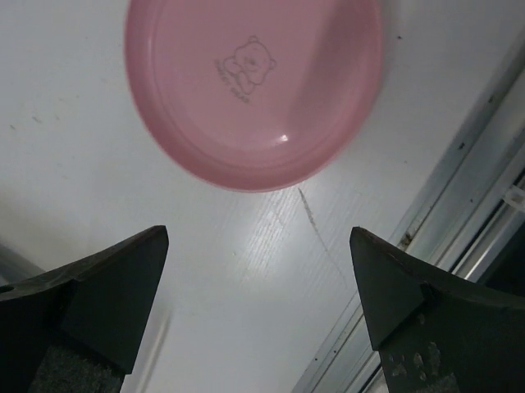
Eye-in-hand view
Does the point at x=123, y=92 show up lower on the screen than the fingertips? no
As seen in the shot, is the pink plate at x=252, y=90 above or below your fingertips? above
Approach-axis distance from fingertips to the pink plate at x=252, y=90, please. roughly 15.1 cm
